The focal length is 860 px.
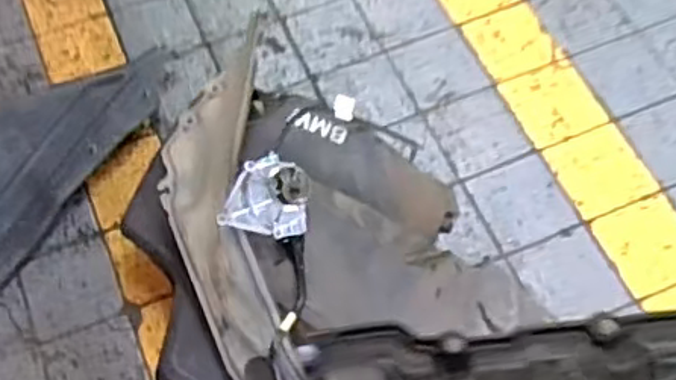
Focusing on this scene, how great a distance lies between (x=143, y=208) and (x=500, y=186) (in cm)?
60.1

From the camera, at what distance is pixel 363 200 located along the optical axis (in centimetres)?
134.2

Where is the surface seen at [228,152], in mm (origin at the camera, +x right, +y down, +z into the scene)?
(-164, -56, 1265)

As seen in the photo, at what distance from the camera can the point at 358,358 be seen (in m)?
0.58

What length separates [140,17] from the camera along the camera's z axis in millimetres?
1595

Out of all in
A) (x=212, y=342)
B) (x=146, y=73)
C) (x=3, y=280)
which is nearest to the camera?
(x=212, y=342)

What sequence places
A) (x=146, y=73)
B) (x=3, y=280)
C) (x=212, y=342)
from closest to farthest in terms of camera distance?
(x=212, y=342) < (x=3, y=280) < (x=146, y=73)

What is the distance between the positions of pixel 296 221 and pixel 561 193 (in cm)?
49.6

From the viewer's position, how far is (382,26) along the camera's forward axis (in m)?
1.59

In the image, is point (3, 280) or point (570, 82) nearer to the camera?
point (3, 280)

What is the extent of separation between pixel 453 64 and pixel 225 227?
58.1 cm

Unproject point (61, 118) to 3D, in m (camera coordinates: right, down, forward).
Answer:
(-0.480, -0.123, 1.452)

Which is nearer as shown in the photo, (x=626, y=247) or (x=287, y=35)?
(x=626, y=247)

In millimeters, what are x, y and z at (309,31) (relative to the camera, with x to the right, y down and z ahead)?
(-52, -296, 1579)

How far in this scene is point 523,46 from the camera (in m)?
1.57

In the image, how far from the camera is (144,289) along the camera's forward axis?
4.489 feet

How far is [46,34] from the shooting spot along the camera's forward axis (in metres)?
1.58

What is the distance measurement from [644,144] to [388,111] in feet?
1.42

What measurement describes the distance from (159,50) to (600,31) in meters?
0.80

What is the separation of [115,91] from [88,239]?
0.27 meters

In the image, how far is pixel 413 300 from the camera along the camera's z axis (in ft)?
4.09

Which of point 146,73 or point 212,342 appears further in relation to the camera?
point 146,73

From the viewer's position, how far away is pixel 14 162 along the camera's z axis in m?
1.42
